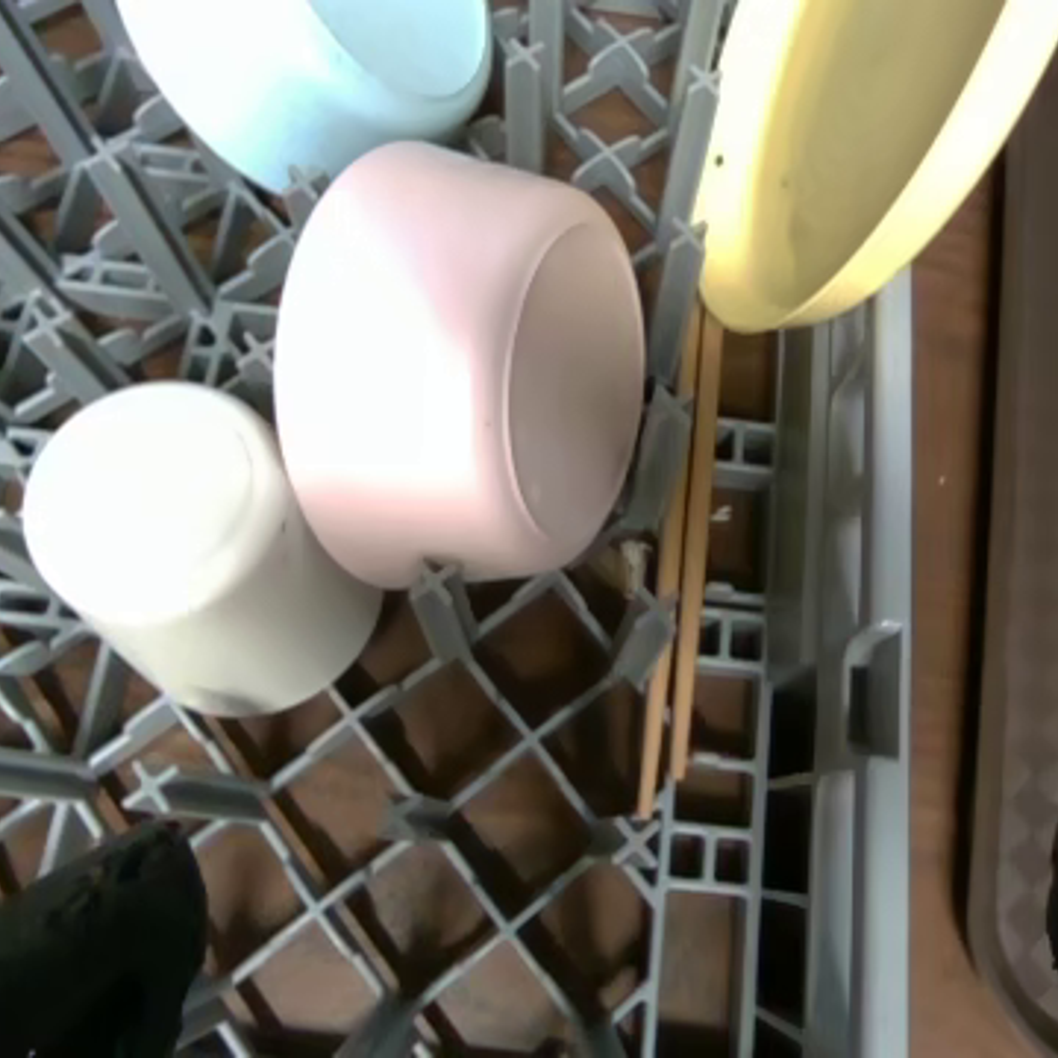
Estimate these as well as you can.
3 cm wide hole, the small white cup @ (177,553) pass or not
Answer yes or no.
No.
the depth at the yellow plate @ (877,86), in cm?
27.6 cm or so.
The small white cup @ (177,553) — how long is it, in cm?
It's 9.7 cm long.
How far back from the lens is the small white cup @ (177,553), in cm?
Roughly 20.5 cm.
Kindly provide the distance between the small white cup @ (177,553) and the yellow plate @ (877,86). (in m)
My estimate is 0.228 m.
